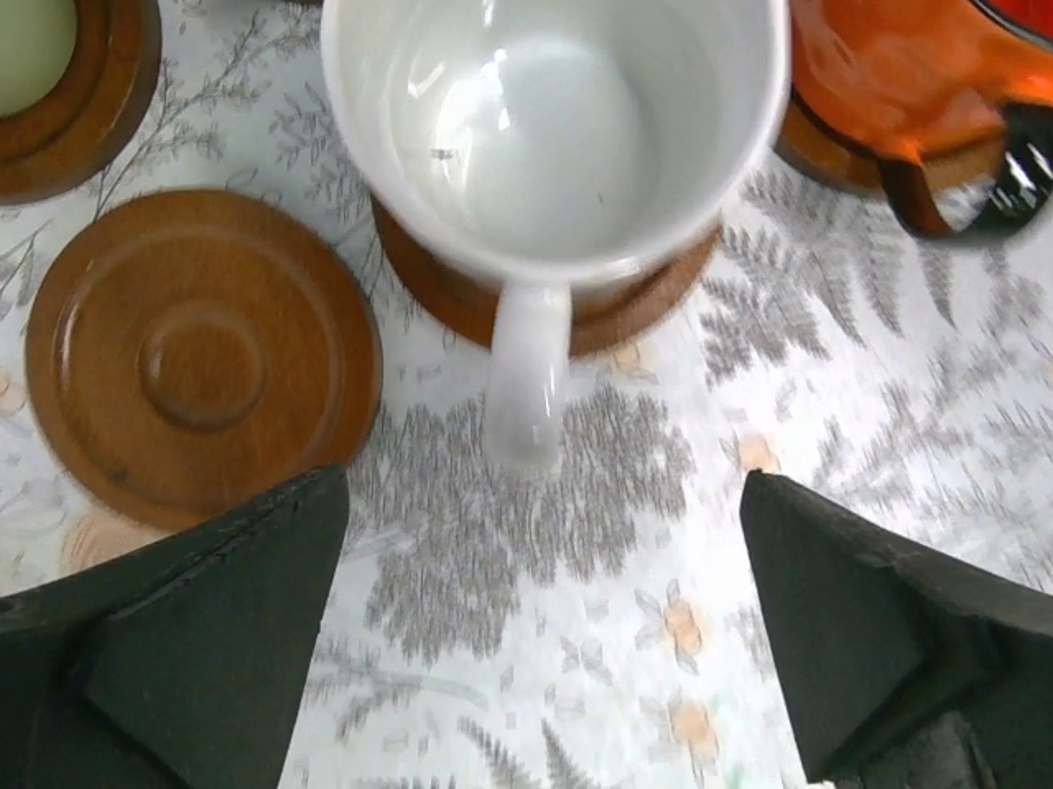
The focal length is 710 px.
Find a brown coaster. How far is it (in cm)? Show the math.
Location: (204, 344)
Endpoints: (36, 414), (356, 284)
Apparent size = sqrt((356 - 36)**2 + (414 - 284)**2) = 345 px
Actual size ~ 10.8 cm
Depth = focal length * actual size / apparent size = 710 * 10.8 / 345 = 22.2 cm
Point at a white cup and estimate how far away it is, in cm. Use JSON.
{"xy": [558, 124], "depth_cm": 21.6}
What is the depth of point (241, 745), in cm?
10.0
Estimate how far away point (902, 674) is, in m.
0.083
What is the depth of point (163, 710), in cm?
8.0
